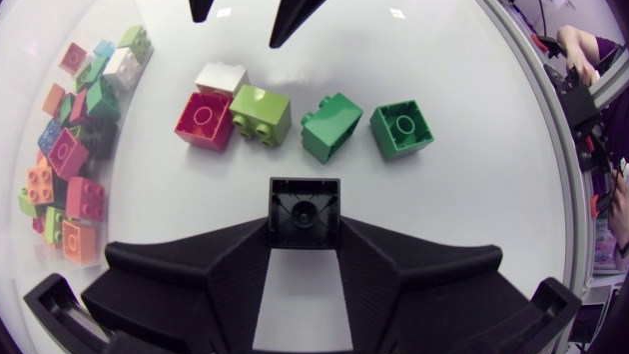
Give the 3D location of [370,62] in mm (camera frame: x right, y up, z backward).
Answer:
(50, 98, -173)

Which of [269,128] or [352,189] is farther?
[352,189]

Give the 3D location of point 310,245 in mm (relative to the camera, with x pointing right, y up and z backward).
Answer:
(-2, -30, -96)

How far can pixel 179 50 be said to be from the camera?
16.9cm

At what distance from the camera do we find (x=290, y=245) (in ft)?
0.313

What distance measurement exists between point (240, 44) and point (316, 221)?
170 mm

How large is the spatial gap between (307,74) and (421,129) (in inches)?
3.80

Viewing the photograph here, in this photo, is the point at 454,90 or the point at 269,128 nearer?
the point at 269,128

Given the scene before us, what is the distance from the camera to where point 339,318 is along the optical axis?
12.4 centimetres

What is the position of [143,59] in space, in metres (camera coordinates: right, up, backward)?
(-0.169, 0.114, -0.154)

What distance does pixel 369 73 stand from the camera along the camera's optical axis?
0.170 m

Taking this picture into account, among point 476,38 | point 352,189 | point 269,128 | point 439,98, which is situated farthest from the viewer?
point 476,38

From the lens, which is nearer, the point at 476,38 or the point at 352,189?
the point at 352,189

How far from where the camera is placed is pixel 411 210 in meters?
0.144

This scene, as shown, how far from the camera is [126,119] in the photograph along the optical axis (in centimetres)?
14.7

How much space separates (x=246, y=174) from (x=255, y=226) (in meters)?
0.069

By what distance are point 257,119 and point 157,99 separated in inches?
4.52

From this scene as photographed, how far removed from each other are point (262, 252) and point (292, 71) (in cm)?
14.0

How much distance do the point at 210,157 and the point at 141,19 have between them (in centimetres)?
16.7

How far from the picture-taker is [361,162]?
150mm

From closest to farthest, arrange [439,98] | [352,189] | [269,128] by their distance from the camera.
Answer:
[269,128] → [352,189] → [439,98]

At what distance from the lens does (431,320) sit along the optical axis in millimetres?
34

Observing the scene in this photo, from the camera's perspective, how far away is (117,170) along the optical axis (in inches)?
5.35
